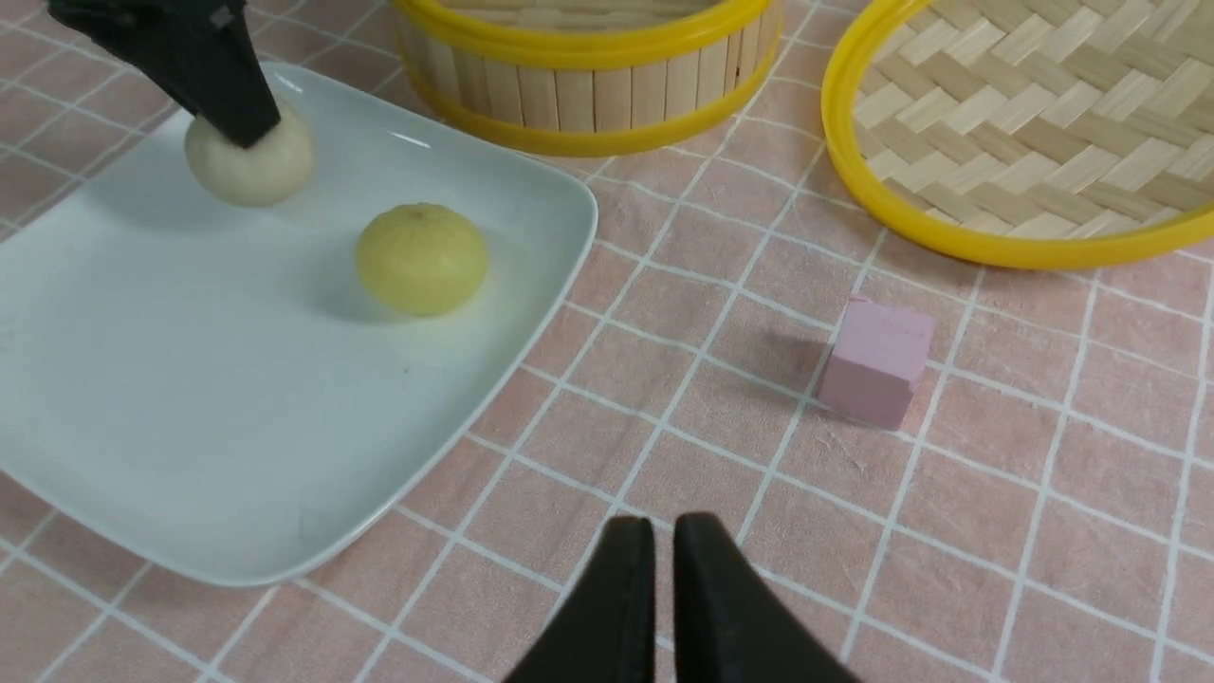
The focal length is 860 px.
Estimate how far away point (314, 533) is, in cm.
32.5
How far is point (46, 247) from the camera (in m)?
0.408
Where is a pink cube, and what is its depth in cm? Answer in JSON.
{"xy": [878, 357], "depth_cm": 33.1}
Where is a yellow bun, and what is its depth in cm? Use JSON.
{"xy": [423, 252], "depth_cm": 35.5}
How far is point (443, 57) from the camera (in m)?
0.435
